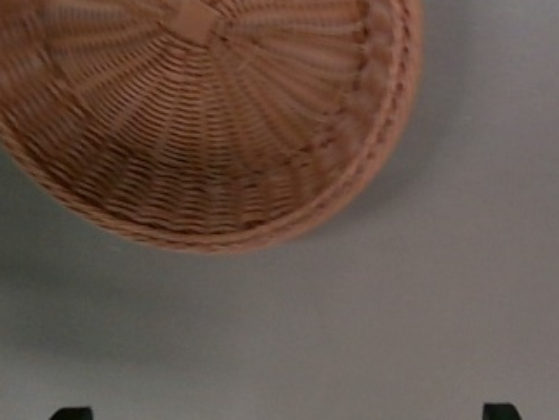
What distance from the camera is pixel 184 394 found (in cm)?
56.2

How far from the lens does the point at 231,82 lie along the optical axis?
0.445 m

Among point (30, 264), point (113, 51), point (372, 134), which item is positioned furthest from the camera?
point (30, 264)

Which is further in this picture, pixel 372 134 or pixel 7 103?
pixel 7 103

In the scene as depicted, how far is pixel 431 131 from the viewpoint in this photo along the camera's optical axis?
0.442 meters

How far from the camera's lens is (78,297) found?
1.803 ft

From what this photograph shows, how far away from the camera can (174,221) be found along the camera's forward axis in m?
0.454

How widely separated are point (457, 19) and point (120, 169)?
0.798ft

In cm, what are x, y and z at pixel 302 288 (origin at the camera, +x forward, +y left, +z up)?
(50.6, -1.9, -5.7)

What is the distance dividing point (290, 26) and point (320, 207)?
116 millimetres

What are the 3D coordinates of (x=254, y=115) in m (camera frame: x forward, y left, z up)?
(0.449, 0.016, 0.063)

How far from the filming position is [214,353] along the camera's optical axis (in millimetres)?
542

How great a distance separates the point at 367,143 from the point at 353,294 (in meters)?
0.144

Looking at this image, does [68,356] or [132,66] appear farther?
[68,356]

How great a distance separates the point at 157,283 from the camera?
1.740 ft

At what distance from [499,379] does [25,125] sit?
1.235ft

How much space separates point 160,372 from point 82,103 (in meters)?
0.221

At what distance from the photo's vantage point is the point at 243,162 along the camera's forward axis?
18.08 inches

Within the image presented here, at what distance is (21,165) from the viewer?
455 mm

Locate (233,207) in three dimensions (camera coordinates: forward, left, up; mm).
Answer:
(452, 29, 2)

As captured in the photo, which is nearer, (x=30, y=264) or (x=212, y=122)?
(x=212, y=122)

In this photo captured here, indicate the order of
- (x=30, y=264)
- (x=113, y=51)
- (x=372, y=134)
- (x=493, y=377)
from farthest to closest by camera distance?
(x=30, y=264)
(x=493, y=377)
(x=113, y=51)
(x=372, y=134)

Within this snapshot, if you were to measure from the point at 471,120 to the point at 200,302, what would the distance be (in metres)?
0.244
